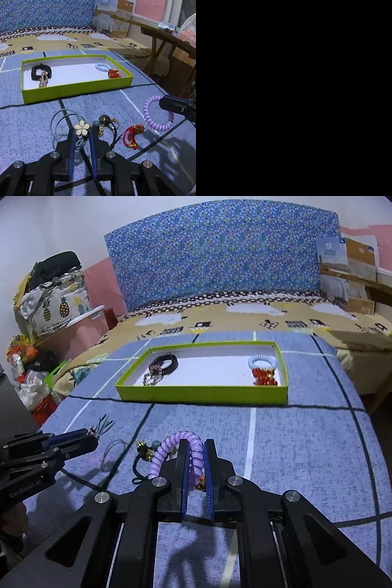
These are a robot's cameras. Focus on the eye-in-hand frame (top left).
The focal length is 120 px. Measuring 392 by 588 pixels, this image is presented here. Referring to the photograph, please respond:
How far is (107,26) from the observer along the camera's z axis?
4.127 feet

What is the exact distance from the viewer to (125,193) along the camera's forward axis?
0.047m

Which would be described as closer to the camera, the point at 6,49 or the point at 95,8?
the point at 6,49

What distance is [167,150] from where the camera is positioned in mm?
189

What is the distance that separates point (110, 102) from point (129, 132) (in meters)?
0.083

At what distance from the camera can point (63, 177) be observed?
0.062 metres

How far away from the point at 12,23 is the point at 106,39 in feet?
3.442

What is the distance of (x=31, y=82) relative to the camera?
260mm

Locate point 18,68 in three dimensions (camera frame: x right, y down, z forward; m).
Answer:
(-0.234, -0.089, 0.299)

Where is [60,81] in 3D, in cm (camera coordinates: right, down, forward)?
(-9.0, -4.0, 28.6)

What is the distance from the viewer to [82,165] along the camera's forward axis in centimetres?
14.4

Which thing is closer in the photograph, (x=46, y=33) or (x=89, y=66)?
(x=89, y=66)

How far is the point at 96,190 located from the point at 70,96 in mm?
186

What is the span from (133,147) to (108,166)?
5.10 inches

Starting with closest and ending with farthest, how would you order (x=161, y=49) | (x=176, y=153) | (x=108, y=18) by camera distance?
(x=176, y=153) < (x=161, y=49) < (x=108, y=18)

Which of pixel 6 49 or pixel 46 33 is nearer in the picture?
pixel 6 49

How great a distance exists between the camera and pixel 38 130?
171 millimetres

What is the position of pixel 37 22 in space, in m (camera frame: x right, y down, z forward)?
(-0.651, -0.874, 1.056)

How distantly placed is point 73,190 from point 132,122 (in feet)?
0.546

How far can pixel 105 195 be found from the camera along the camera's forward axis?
11.5cm

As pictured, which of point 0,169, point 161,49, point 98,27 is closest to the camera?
point 0,169

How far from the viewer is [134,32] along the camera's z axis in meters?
1.345

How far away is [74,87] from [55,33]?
1.092 m
